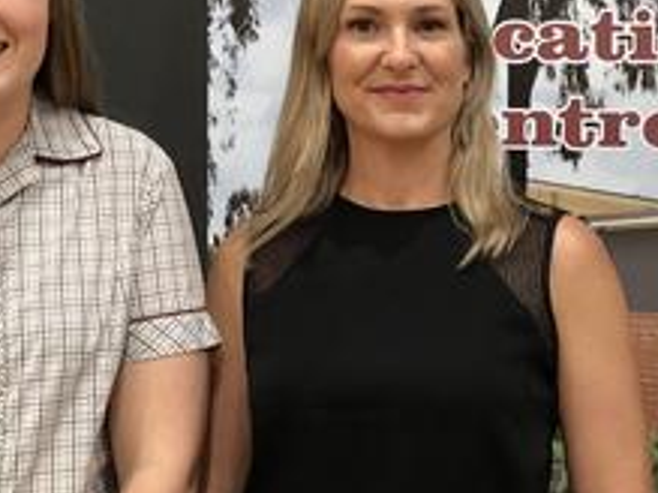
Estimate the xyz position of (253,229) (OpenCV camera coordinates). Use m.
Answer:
(-0.09, -0.02, 1.88)

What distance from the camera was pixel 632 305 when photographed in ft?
8.81

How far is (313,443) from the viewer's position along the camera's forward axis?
175 centimetres

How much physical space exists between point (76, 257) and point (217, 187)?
111 cm

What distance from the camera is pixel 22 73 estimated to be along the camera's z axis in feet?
5.65

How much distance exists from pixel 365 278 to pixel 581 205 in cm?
100

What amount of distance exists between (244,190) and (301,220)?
0.93m

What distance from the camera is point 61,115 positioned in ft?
5.91

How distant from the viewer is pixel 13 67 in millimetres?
1706

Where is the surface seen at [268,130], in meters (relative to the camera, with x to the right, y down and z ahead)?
(-0.11, -0.21, 2.78)

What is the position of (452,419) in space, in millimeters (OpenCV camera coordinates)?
(141, 197, 1715)

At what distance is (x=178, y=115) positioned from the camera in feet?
10.1

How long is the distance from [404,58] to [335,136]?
0.56ft

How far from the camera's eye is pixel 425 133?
1810mm

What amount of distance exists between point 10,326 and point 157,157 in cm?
28

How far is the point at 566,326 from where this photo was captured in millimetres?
1754

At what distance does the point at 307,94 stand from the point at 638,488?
627 millimetres

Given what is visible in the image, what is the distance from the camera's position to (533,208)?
6.03 feet
